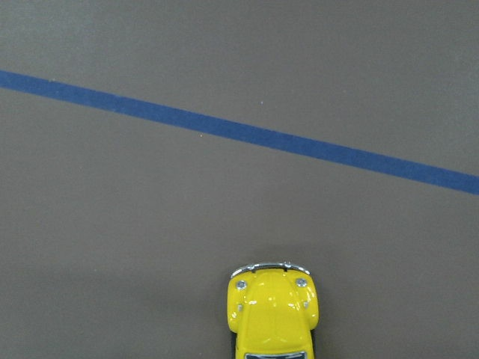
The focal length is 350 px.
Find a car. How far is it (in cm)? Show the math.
Position in the image: (273, 303)
Edges: (227, 310), (319, 310)
Size in pixels = 319 − 227 = 92 px
True size ≈ 4.5 cm
Depth = focal length × true size ÷ size in pixels = 350 × 4.5 ÷ 92 = 17.1 cm
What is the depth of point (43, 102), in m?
0.200
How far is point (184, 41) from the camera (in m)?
0.198
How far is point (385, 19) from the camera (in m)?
0.195
